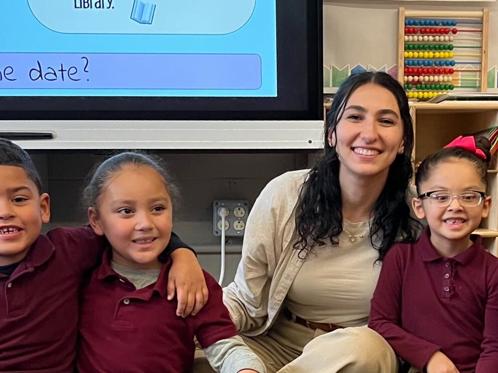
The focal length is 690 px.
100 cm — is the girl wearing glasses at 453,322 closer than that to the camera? No.
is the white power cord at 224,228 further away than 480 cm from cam No.
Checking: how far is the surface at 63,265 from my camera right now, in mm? The surface at 63,265 sits about 1389 mm away.
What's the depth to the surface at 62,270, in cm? It's roughly 138.2 cm from the lens.
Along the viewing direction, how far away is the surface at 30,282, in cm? Its depth is about 134.4 cm.
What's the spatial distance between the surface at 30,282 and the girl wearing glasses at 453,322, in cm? It comes to 85.3 cm.
